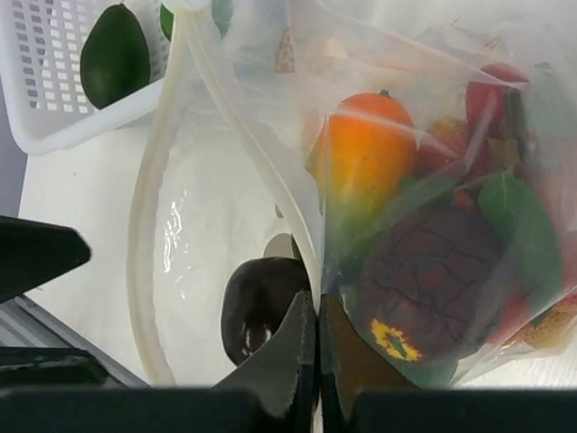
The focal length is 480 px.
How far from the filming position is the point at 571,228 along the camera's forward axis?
0.28 m

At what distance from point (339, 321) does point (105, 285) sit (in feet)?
1.54

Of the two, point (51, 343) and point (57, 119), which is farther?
point (51, 343)

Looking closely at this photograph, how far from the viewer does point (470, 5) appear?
32.5 cm

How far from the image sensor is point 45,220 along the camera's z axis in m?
0.60

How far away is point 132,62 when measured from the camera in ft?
1.48

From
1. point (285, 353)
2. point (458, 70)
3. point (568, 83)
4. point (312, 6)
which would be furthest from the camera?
point (312, 6)

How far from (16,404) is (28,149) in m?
0.44

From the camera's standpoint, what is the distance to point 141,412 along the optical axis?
0.03 meters

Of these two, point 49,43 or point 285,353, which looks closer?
point 285,353

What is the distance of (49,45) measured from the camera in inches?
18.31

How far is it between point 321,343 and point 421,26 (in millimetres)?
303

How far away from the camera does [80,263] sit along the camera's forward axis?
0.18 m

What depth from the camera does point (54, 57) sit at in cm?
46.6

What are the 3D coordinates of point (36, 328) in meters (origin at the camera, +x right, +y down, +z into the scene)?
(-0.313, 0.140, 0.614)

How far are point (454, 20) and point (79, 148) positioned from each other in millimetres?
417

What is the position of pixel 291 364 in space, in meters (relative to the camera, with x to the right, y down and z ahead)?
(0.001, 0.028, 0.089)

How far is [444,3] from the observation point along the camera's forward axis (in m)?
0.34

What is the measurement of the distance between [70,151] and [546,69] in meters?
0.49

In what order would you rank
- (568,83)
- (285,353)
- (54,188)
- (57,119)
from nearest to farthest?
(285,353) < (568,83) < (57,119) < (54,188)

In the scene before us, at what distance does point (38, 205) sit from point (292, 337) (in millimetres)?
582

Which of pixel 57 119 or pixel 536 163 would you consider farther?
pixel 57 119

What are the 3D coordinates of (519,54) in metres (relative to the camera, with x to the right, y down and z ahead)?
(0.150, -0.105, 0.308)
